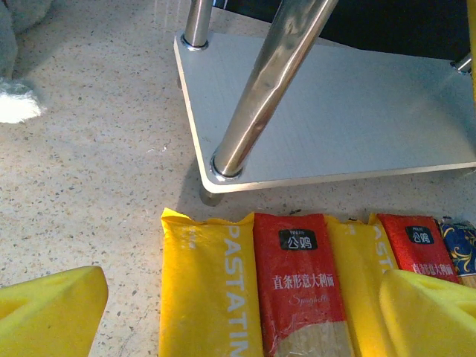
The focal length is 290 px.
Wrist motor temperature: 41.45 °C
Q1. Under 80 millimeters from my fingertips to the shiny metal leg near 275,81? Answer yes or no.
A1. No

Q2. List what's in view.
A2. Food packets, a metal rack, speckled floor, gripper fingers

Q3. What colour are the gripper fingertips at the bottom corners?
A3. They are bright yellow.

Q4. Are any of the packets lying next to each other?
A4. Yes, they're in a row

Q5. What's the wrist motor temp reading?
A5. The wrist motor is at 41.45 °C.

